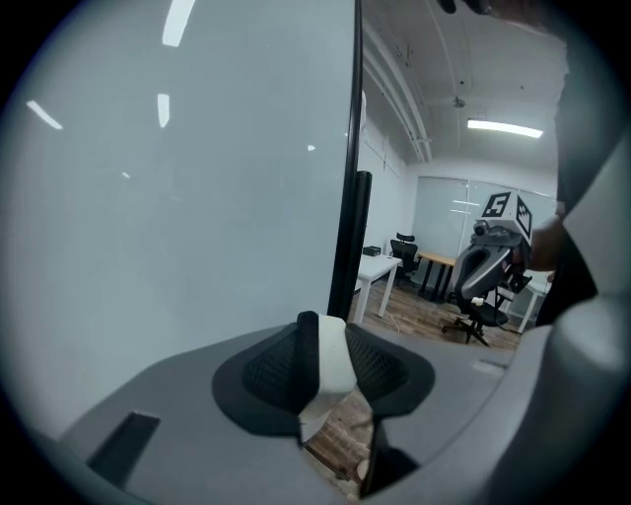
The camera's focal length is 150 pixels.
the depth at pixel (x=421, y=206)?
2783 mm.
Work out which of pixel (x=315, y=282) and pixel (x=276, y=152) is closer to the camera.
Pixel (x=276, y=152).
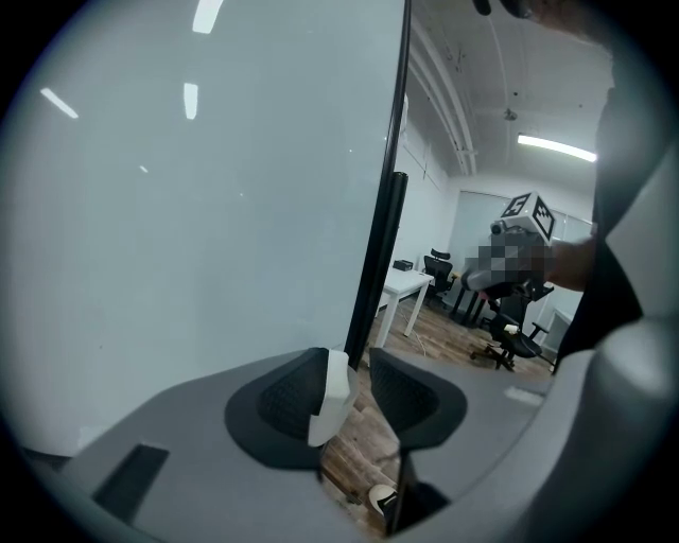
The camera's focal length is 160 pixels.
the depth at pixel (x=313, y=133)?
94 mm.
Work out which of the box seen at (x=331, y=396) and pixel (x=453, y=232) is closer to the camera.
The box seen at (x=331, y=396).
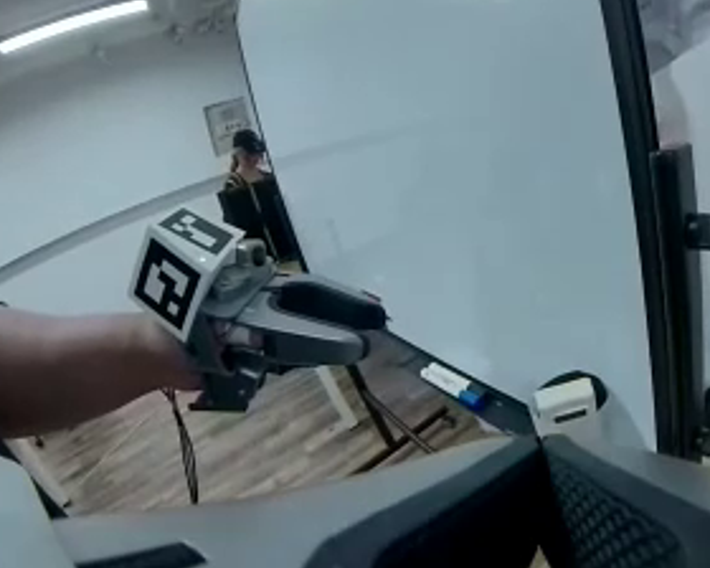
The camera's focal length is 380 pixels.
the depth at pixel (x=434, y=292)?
555 mm.
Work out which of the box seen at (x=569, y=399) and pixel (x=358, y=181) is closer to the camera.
The box seen at (x=569, y=399).
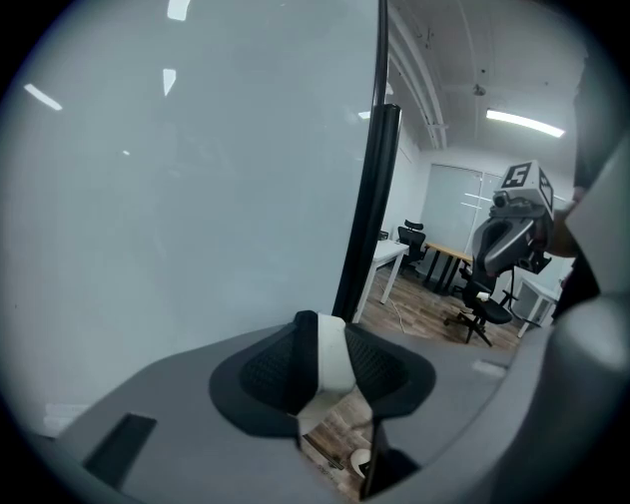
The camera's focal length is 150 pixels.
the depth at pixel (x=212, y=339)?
75 mm.
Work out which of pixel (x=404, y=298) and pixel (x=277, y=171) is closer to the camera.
Pixel (x=277, y=171).
